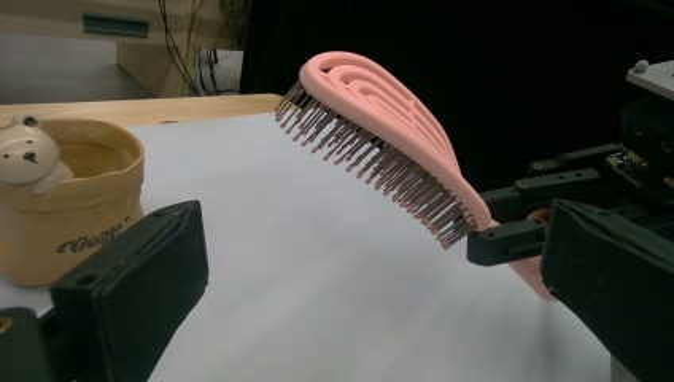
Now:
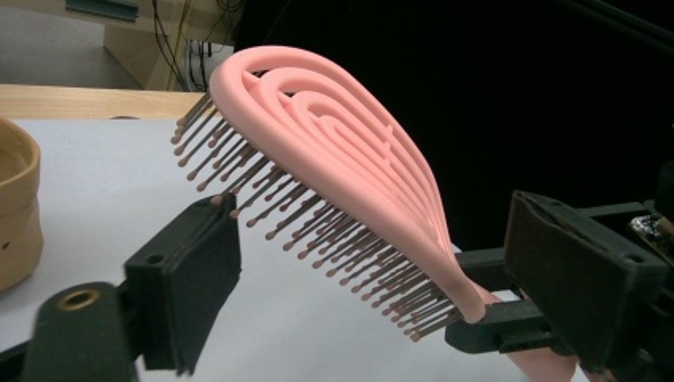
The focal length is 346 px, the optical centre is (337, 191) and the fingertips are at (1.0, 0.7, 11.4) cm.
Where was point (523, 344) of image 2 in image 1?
[525, 252]
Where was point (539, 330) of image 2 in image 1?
[536, 240]
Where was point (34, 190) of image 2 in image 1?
[141, 177]
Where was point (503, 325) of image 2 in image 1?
[509, 238]
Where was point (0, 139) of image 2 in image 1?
[109, 139]
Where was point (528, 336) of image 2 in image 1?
[529, 245]
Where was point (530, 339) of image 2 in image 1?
[530, 247]
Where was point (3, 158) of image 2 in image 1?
[111, 154]
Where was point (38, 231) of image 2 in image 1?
[141, 210]
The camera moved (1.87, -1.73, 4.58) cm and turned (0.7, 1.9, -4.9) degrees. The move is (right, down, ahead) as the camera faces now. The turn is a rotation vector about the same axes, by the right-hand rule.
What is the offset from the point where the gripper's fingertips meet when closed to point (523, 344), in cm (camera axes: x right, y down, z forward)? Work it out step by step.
Match in image 1: (525, 252)
Lens distortion: small
With the camera's turn undone = (525, 252) rotated by (-0.7, -1.9, 4.9) degrees = (505, 270)
Disparity in y = 270 − 344 = -74 px
Pixels from centre = 270 − 191 = 79 px
Depth = (focal length × move down − pixels from centre × move ahead) / disparity = (346 × (-1.73) − 79 × 4.58) / (-74) = (-598.58 − 361.82) / (-74) = -960.4 / (-74) = 13.0 cm
Right of the camera = (x − centre x) × depth / focal length = (523 − 337) × 13.0 / 346 = 7.0 cm
Down from the camera = (y − centre y) × depth / focal length = (344 − 191) × 13.0 / 346 = 5.7 cm
From the fingertips = (right, down, depth) − fingertips = (7.0, 5.7, 13.0) − (1.0, 0.7, 11.4) = (6.0, 5.0, 1.6) cm
Is that point where the fingertips would close? no
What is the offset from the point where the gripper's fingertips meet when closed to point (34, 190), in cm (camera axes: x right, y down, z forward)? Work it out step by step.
Match in image 1: (141, 177)
Lens distortion: small
With the camera's turn undone = (141, 177) rotated by (-0.7, -1.9, 4.9) degrees = (127, 163)
Disparity in x = 127 − 34 = 93 px
Pixels from centre = 127 − 337 = -210 px
Depth = (focal length × move right − pixels from centre × move ahead) / disparity = (346 × 1.87 − (-210) × 4.58) / 93 = (647.02 − (-961.8)) / 93 = 1608.82 / 93 = 17.3 cm
Right of the camera ≈ -15.3 cm
Down from the camera ≈ -0.1 cm
From the fingertips = (right, down, depth) − fingertips = (-15.3, -0.1, 17.3) − (1.0, 0.7, 11.4) = (-16.3, -0.8, 5.9) cm
Is that point where the fingertips would close? no
